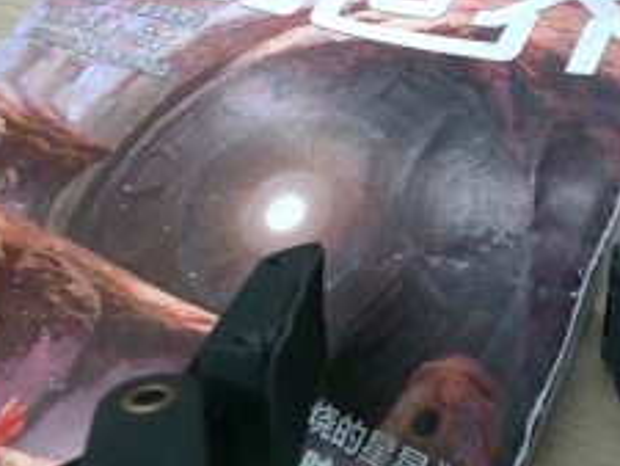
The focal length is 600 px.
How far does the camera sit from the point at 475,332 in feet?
0.337

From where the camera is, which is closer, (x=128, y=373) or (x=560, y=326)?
(x=560, y=326)

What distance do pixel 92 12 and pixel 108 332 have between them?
10.7 cm

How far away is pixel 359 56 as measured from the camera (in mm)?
145

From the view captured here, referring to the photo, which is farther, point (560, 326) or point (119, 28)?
point (119, 28)

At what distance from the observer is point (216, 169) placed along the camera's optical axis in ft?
0.474

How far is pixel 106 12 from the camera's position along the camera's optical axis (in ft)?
0.624

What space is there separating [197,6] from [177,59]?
0.064 ft

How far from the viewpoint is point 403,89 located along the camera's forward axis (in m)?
0.135

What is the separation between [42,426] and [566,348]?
0.340 ft

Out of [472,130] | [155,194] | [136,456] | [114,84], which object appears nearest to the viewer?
[136,456]

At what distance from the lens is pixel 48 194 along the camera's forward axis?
160 millimetres

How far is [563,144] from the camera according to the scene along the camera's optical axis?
4.38 inches

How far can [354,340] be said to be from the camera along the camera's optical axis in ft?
0.369

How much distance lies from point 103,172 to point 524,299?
10.6cm

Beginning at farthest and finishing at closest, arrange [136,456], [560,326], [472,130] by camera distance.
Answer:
[472,130], [560,326], [136,456]

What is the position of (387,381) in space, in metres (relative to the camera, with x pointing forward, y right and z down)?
(0.106, 0.014, 0.027)

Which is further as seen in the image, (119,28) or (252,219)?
(119,28)

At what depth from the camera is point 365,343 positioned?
111mm

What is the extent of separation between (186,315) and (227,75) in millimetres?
64

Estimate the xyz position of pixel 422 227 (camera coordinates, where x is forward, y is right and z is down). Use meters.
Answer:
(0.117, 0.023, -0.001)

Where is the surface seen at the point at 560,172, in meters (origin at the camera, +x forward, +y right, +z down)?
(0.109, 0.048, -0.012)
